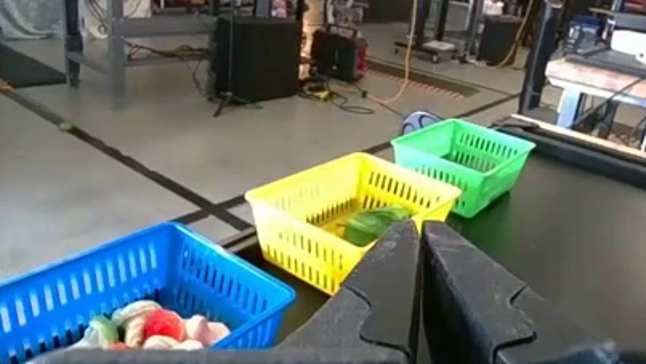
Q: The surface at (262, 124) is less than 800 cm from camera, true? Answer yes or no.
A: yes
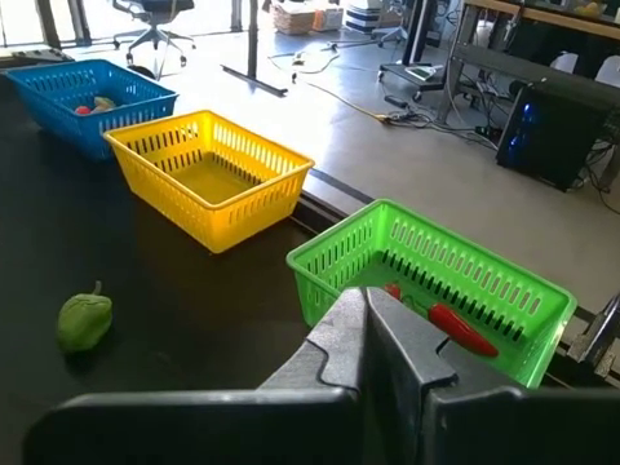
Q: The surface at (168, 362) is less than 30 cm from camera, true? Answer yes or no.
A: yes
